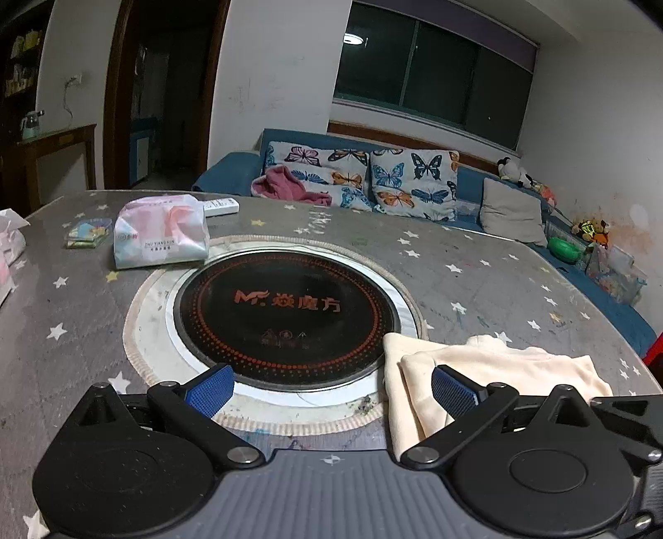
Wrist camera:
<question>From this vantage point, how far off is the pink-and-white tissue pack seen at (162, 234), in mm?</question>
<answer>310</answer>
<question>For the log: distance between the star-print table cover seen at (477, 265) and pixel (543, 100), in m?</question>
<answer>3.088</answer>
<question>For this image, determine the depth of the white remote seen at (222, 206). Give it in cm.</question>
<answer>47.9</answer>
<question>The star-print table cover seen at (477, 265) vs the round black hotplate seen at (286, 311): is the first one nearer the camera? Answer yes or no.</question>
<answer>no</answer>
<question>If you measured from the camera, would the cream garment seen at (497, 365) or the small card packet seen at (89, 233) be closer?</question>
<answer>cream garment</answer>
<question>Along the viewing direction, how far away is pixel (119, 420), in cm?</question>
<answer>6.1</answer>
